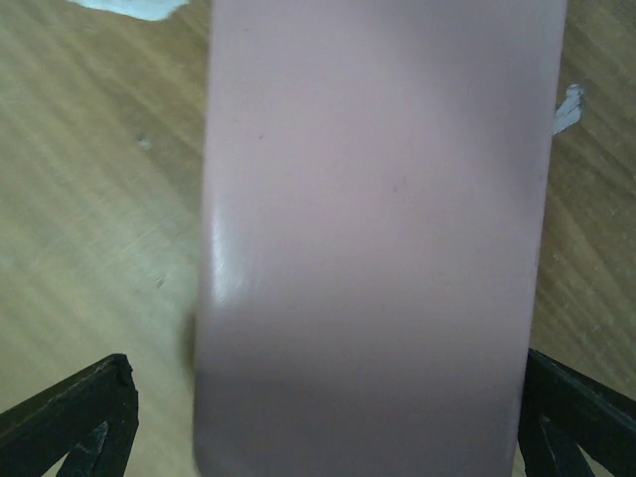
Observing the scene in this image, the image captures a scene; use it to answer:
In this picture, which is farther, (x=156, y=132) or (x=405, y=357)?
(x=156, y=132)

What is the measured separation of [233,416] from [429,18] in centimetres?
9.1

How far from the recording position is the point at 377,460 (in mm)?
81

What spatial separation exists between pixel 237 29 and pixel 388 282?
0.194ft

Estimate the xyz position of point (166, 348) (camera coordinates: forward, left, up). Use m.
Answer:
(0.114, 0.045, -0.032)

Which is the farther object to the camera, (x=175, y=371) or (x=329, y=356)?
(x=175, y=371)

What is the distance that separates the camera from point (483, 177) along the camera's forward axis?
0.08 meters

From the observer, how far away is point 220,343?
8.2 cm

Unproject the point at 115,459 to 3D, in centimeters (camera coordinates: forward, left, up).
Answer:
(8.8, 4.7, -5.0)

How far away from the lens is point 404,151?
7.6 centimetres

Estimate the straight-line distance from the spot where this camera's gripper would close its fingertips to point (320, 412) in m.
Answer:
0.01

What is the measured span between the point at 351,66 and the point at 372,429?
2.91 inches

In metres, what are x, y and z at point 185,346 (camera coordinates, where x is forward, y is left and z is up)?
(0.113, 0.039, -0.031)

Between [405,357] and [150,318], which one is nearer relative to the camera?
[405,357]

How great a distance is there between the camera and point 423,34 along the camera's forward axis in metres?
0.07

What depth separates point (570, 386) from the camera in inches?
2.87

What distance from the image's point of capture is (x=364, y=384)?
0.08 meters

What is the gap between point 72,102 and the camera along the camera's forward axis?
0.11 metres

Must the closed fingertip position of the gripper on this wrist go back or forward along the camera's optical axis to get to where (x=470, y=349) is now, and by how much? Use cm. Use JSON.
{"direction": "back", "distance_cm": 1.8}

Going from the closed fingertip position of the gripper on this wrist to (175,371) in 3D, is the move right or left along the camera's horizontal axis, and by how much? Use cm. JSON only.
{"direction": "left", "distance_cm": 4.3}

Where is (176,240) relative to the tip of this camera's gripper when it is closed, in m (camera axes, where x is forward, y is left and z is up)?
(0.016, 0.041, 0.033)

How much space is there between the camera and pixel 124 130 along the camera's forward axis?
0.11 m

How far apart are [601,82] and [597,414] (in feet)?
0.27

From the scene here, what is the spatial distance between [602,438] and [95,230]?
0.13m

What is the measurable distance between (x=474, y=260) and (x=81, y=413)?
0.08 metres
